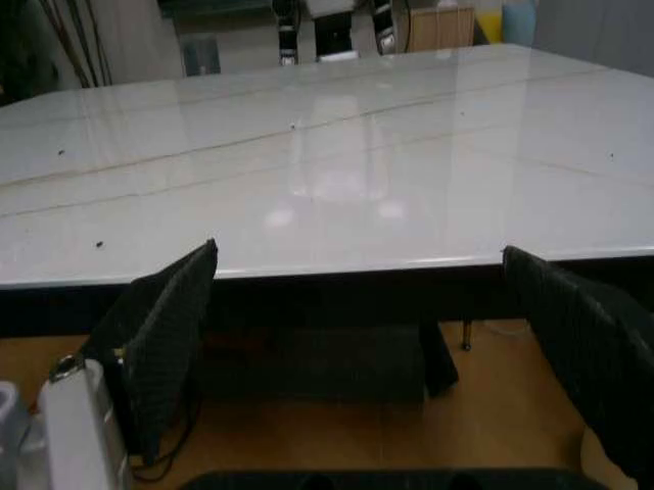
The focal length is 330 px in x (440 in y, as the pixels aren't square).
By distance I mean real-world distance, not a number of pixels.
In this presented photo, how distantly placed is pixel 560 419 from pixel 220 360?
108.1 cm

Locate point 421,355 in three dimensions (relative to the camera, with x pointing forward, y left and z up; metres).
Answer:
(1.055, -0.316, -0.267)

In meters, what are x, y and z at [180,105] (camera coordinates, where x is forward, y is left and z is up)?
(0.611, 0.266, 0.194)

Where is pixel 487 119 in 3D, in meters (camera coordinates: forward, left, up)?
(0.374, -0.188, 0.107)

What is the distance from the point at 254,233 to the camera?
0.235 metres

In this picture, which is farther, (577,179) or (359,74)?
(359,74)

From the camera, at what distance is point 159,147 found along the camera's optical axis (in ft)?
1.369

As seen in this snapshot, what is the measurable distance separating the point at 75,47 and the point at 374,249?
112.72 inches

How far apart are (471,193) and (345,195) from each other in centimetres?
9.5

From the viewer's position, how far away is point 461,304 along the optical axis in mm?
203

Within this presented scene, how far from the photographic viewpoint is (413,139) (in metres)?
0.351

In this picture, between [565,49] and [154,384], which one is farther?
[565,49]

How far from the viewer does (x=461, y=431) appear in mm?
978

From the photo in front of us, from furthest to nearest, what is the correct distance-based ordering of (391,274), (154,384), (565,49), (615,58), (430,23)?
(430,23), (565,49), (615,58), (391,274), (154,384)

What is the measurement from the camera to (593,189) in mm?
233

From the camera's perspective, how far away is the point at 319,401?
1096mm

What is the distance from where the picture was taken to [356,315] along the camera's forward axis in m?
0.211

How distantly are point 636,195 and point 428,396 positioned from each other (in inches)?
37.36

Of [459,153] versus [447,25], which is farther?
[447,25]

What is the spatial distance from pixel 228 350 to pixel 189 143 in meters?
0.828

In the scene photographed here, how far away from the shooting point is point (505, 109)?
1.308ft

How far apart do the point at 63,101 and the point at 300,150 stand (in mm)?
775

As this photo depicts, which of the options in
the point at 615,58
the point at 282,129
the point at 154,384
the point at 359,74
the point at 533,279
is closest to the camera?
the point at 154,384
